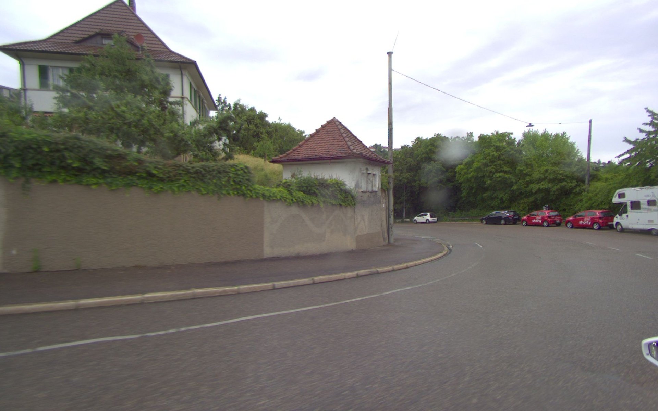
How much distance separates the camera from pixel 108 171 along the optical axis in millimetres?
7443

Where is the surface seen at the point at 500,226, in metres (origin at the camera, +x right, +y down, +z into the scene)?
(16.21, 1.66, 32.29)

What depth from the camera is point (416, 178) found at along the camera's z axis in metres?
53.1

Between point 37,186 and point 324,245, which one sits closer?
point 37,186

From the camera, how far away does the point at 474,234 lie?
1012 inches

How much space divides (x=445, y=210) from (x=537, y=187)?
1495 centimetres

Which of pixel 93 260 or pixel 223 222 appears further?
pixel 223 222

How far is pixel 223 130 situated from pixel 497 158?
3834 cm

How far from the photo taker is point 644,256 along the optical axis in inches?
476

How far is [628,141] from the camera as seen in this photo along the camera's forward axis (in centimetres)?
2709

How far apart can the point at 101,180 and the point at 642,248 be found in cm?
1953

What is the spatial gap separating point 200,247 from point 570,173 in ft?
124

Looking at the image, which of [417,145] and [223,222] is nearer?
[223,222]

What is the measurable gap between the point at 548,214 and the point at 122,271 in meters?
34.3

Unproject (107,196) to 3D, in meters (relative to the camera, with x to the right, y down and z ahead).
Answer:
(-4.88, -0.25, 7.34)

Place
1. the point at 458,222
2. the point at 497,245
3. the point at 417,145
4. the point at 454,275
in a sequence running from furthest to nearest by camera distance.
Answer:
the point at 417,145 → the point at 458,222 → the point at 497,245 → the point at 454,275

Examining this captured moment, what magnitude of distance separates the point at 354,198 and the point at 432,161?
39175mm

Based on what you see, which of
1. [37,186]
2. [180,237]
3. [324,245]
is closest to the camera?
[37,186]

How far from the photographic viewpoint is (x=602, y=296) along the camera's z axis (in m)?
6.53

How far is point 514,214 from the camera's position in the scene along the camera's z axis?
36.2 metres

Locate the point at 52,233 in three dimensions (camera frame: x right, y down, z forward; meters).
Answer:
(-5.61, 0.49, 6.79)

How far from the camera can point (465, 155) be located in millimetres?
46618

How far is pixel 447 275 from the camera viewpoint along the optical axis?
884 centimetres
